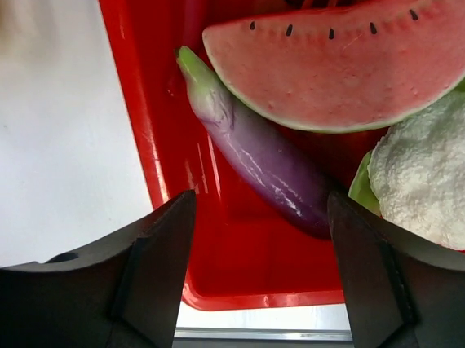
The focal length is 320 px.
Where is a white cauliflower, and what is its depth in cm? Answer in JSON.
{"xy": [445, 168], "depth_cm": 17.0}
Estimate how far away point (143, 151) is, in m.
0.17
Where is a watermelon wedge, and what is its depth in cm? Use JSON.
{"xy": [352, 68], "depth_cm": 15.6}
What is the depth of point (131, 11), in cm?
15.1
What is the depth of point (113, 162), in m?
0.26
